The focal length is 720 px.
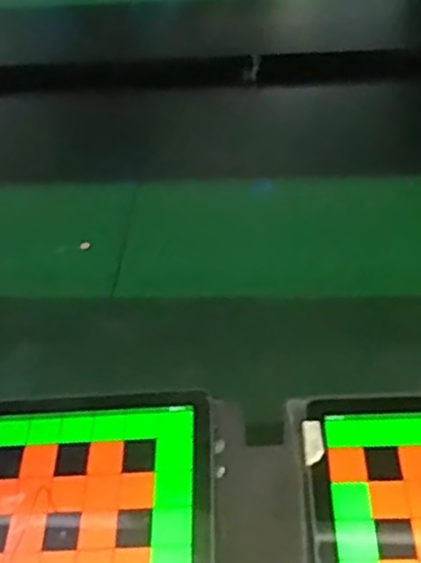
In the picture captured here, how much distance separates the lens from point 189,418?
0.352 m

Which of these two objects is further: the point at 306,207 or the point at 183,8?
the point at 183,8

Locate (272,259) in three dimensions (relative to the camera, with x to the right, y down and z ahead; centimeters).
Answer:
(4.9, -1.7, 57.0)

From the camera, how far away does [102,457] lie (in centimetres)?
34.2

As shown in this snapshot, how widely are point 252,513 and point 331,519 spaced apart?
1.38 inches

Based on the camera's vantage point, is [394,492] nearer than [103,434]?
Yes

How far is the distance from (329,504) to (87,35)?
44.43 inches

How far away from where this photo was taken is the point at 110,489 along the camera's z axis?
0.330 meters

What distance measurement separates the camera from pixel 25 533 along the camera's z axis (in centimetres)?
31.8

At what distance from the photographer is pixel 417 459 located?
0.329 m

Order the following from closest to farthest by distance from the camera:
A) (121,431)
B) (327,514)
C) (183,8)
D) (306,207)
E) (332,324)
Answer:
(327,514) < (121,431) < (332,324) < (306,207) < (183,8)

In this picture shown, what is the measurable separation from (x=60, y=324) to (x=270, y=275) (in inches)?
7.21

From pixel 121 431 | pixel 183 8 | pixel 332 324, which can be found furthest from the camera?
pixel 183 8

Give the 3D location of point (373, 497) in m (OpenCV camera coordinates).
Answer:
(0.073, 0.096, 0.319)

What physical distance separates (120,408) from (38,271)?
0.165 metres

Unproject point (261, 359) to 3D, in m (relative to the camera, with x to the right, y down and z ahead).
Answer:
(0.030, 0.046, 0.427)

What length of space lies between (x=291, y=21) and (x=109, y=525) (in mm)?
1117

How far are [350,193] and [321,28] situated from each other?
0.781 meters

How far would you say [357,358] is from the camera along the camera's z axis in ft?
1.394

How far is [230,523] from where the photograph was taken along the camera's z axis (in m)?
0.316

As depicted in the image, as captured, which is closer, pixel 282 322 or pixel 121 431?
pixel 121 431

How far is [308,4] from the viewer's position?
4.059ft

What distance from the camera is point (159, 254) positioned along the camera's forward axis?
532 mm
